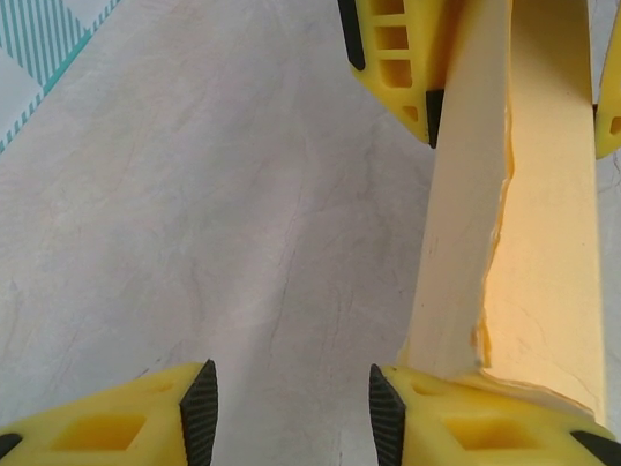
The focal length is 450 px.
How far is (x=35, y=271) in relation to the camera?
0.31m

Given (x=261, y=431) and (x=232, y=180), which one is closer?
(x=261, y=431)

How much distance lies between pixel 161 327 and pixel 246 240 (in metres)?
0.07

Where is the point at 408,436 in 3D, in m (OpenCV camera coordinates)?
(0.015, 0.031, 0.071)

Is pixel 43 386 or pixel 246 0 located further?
pixel 246 0

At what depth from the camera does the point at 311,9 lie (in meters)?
0.36

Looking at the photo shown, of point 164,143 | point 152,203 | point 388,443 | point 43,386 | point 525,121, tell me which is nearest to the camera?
point 388,443

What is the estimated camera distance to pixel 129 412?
69 millimetres

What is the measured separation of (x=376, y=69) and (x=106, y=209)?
24.0cm

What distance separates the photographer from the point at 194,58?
0.38 m

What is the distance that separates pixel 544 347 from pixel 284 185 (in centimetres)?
20.4

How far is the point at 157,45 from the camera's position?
40.9 centimetres

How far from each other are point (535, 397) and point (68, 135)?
40.2cm

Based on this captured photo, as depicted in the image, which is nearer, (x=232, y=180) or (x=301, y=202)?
(x=301, y=202)

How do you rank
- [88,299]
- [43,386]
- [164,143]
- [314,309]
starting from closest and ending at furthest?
[314,309]
[43,386]
[88,299]
[164,143]

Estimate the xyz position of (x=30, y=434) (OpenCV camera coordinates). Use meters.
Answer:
(-0.039, 0.028, 0.062)

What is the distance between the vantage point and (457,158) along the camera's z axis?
0.12 m

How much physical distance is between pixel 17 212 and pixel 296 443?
0.943 ft

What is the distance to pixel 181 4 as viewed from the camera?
17.15 inches

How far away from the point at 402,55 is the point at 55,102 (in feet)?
1.27

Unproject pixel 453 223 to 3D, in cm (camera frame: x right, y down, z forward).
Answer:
(3.4, -0.2, 11.1)

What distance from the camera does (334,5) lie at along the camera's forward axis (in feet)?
1.18

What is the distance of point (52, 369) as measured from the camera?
0.856 feet
